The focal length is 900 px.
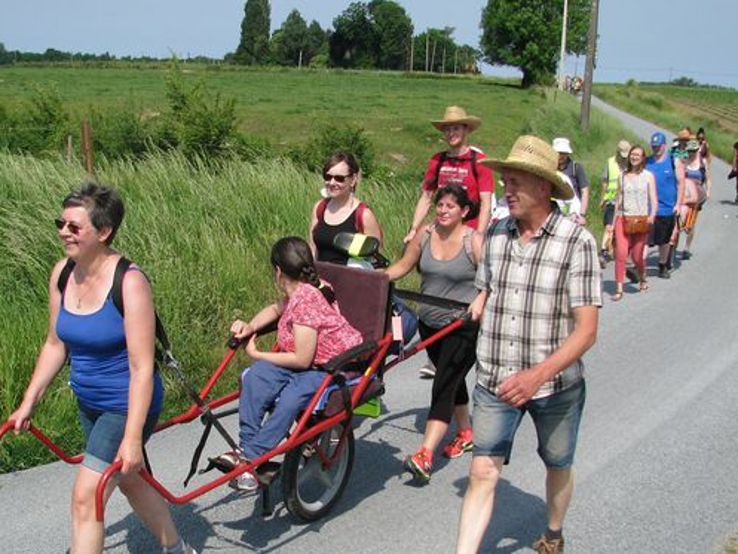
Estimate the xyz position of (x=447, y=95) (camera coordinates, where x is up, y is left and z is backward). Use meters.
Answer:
(13.33, -5.79, -66.65)

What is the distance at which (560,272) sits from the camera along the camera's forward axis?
392 centimetres

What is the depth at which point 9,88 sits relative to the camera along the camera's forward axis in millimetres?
55053

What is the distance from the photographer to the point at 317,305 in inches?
188

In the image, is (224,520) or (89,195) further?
(224,520)

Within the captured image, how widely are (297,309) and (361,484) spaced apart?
4.44 ft

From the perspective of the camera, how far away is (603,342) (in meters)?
8.86

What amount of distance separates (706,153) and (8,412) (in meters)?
14.9

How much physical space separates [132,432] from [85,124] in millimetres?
9268

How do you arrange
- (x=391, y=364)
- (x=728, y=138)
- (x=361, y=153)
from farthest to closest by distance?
(x=728, y=138)
(x=361, y=153)
(x=391, y=364)

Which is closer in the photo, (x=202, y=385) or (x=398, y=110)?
(x=202, y=385)

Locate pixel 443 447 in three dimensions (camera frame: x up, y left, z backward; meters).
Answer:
(-1.17, -0.51, -6.14)

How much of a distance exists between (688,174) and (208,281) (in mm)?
9589

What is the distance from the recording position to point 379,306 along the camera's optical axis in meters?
5.20

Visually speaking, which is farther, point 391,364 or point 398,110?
point 398,110

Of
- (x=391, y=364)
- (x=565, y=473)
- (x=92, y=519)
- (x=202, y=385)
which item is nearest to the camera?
(x=92, y=519)

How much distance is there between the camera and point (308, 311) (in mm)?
4738

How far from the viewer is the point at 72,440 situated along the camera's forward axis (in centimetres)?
586

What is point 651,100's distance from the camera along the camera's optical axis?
77.3 metres

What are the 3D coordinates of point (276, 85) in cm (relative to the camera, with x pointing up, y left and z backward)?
(1500, 722, -7076)

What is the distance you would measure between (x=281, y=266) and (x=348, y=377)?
728 millimetres

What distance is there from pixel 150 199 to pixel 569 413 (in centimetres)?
697

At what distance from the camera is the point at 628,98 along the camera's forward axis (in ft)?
254
